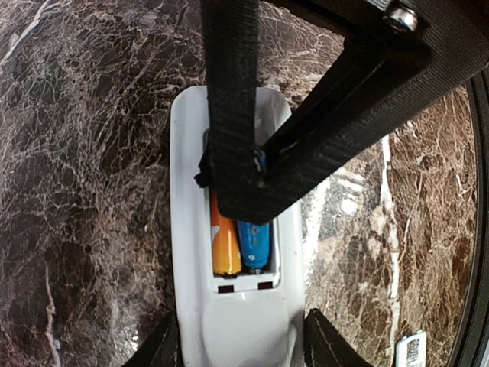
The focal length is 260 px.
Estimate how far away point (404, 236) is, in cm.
11.9
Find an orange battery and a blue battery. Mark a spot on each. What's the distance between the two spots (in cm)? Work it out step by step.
Orange battery: at (226, 256), depth ~ 8.6 cm
Blue battery: at (254, 236), depth ~ 8.6 cm
Offset across the image ~ 1.1 cm
Depth offset = 8.6 - 8.6 = 0.0 cm
Straight-line distance = sqrt(offset across the image**2 + depth offset**2) = sqrt(1.1**2 + 0.0**2) = 1.1 cm
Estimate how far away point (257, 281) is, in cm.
8.5
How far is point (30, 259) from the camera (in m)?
0.090
